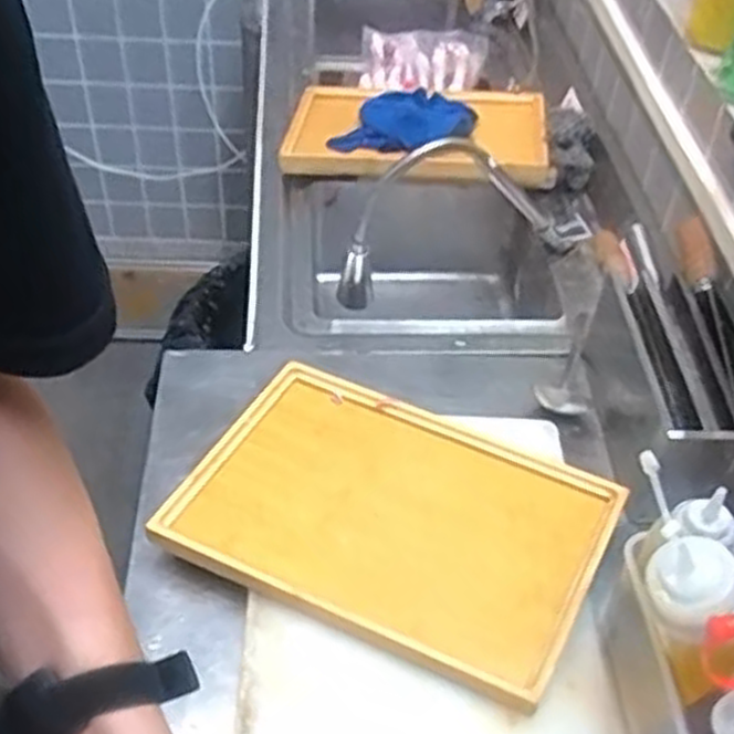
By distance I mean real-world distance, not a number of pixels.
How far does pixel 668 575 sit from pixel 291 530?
368mm

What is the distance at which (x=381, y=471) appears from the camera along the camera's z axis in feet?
2.86

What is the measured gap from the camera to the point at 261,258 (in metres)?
1.22

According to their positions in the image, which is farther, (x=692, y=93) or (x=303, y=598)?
(x=692, y=93)

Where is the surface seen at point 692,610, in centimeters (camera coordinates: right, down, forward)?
(20.8, 15.6, 54.2)

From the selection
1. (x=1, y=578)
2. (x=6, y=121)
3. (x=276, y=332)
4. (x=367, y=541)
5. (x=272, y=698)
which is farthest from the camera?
(x=276, y=332)

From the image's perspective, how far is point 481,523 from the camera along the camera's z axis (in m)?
0.82

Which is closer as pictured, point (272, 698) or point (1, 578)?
point (1, 578)

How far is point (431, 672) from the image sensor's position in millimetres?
697

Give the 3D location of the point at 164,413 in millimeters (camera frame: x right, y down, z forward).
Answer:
(-222, 56, 962)

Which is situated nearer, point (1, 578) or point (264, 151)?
point (1, 578)

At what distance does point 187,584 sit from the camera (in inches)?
30.27

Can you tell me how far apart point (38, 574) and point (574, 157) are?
119.7cm

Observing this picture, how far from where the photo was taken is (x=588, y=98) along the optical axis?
1.54 metres

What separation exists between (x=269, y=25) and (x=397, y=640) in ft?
4.82

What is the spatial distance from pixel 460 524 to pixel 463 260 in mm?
763

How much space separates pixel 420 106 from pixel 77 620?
117.7 centimetres

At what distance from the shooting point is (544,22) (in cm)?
185.1

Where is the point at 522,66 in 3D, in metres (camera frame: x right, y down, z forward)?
(0.281, -0.523, 1.757)

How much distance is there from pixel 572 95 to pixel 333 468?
0.92 m

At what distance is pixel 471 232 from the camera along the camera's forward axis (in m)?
1.51

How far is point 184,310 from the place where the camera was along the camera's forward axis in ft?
5.25

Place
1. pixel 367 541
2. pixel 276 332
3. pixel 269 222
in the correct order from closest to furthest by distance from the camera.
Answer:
1. pixel 367 541
2. pixel 276 332
3. pixel 269 222
